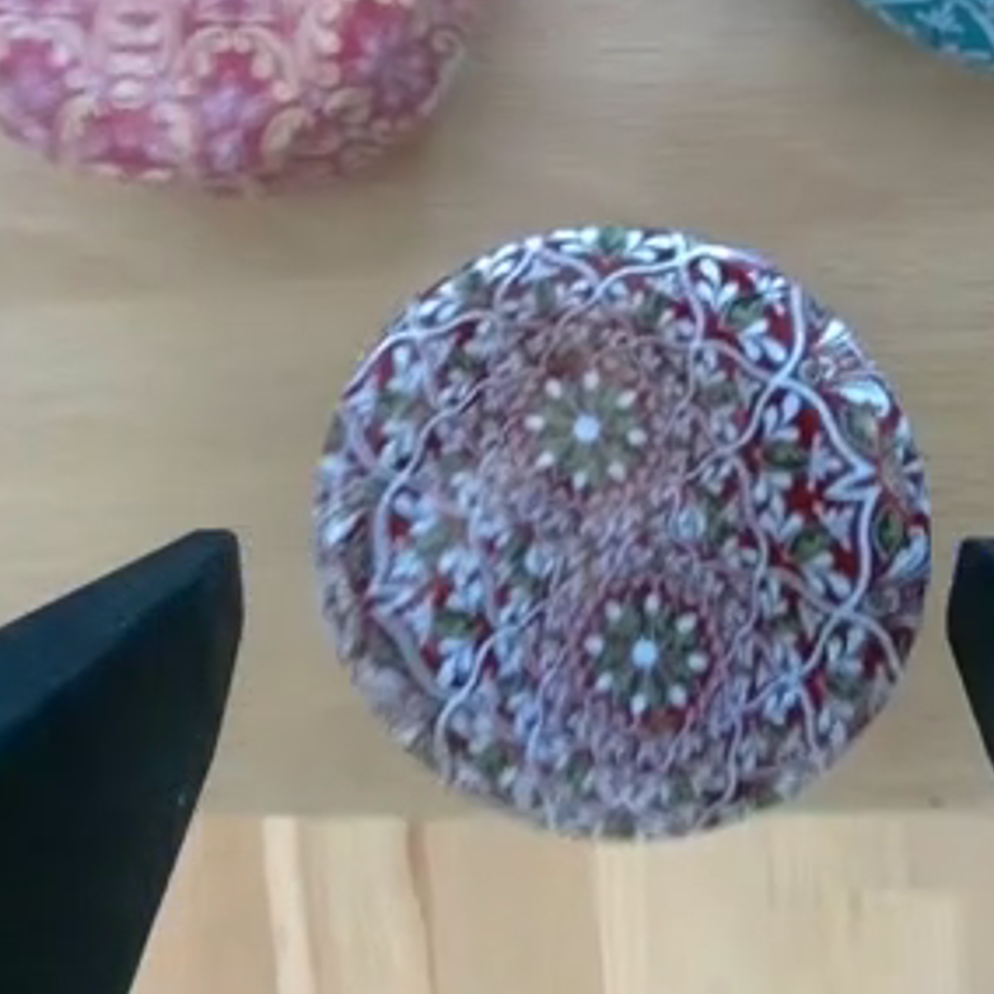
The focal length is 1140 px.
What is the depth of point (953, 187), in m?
0.14
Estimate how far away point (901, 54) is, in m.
0.14
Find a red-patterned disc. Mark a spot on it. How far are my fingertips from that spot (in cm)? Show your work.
Where the fingertips would meet: pixel (591, 583), depth ≈ 11.0 cm
Red-patterned disc: pixel (621, 512), depth ≈ 11.2 cm
Forward = object depth − fingertip depth = 11.2 − 11.0 = 0.2 cm
Right of the fingertips ≈ 0.3 cm
Down from the fingertips ≈ -0.6 cm
Total distance = √(forward² + right² + down²) = √(0.2² + 0.3² + (-0.6)²) = 0.7 cm
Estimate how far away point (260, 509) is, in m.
0.16
